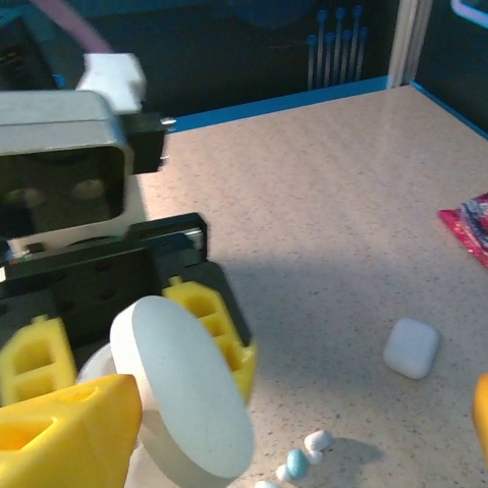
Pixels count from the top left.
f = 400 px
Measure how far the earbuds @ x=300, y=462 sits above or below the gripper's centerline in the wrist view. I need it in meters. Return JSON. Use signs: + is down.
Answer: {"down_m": 0.219}
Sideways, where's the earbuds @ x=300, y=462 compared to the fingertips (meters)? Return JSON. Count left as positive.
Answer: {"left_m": 0.003}
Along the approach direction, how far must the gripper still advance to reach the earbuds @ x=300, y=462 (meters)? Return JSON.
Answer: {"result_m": 0.139}
